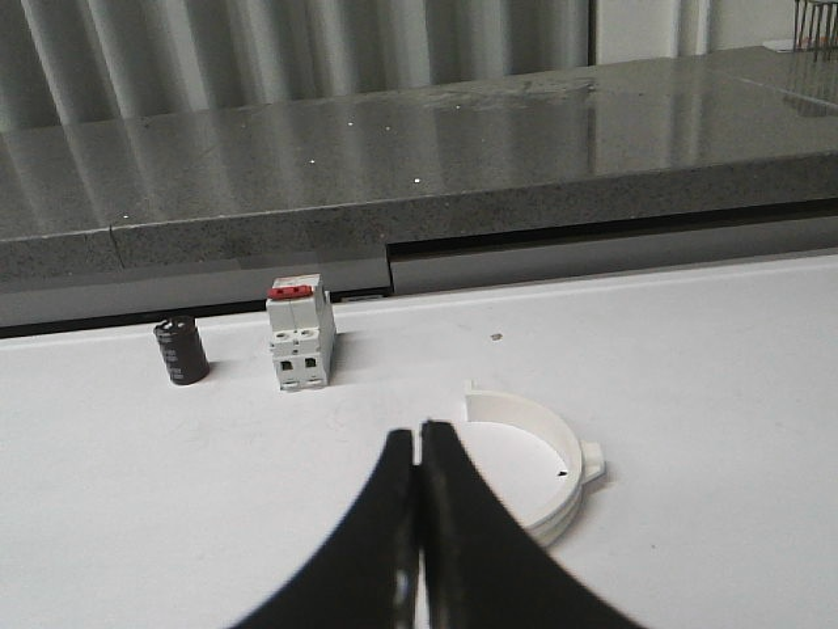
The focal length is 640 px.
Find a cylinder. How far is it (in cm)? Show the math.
Pixel: (178, 340)
Opposite edges: (171, 317), (193, 382)
Size in pixels = √((193 − 171)² + (382 − 317)²) = 69 px
Physical size ≈ 5.2 cm
Depth = focal length × physical size ÷ size in pixels = 640 × 5.2 ÷ 69 = 48.2 cm
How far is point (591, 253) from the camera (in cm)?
58.6
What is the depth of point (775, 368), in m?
0.44
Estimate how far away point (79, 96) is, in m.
1.07
